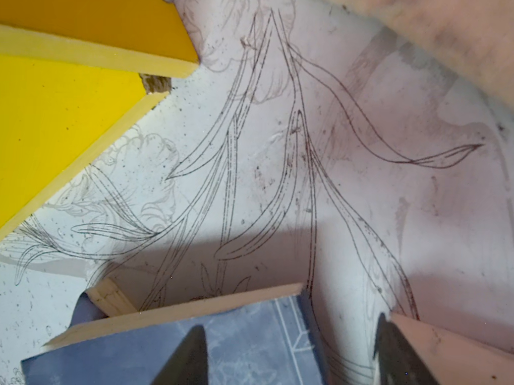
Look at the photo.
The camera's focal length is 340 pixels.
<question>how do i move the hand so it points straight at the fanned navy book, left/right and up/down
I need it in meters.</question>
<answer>left 0.086 m; down 0.062 m</answer>
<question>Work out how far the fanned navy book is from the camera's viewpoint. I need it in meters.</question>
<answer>0.148 m</answer>
